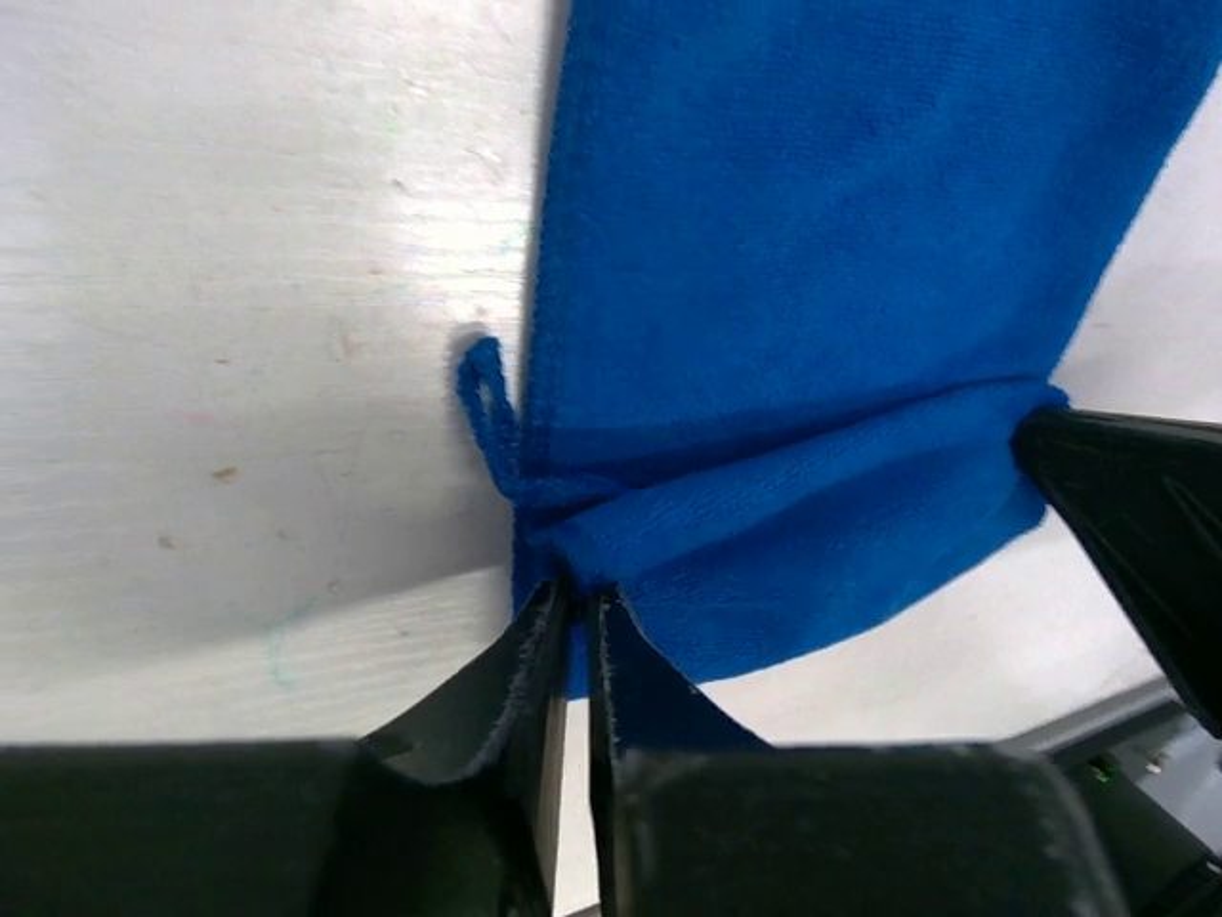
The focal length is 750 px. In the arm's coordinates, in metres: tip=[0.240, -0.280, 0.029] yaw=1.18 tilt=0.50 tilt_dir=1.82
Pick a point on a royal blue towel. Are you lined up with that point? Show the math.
Royal blue towel: at (833, 220)
Spot straight below the gripper: (556, 544)
Error right in the picture: about 0.059 m
Error up in the picture: about 0.063 m
Picture right, in the arm's axes = (cos(yaw), sin(yaw)) = (cos(1.18), sin(1.18)) = (0.381, 0.925)
Picture up, in the arm's axes = (-sin(yaw), cos(yaw)) = (-0.925, 0.381)
Move = error right * picture right + error up * picture up = 0.059 * (0.381, 0.925) + 0.063 * (-0.925, 0.381) = (-0.036, 0.079) m
Target = tip + move = (0.240, -0.280) + (-0.036, 0.079) = (0.204, -0.201) m
Length of the move = sqrt((-0.036)^2 + 0.079^2) = 0.087 m
Lined up (within 0.02 m)? 0.087 >= 0.02, so no
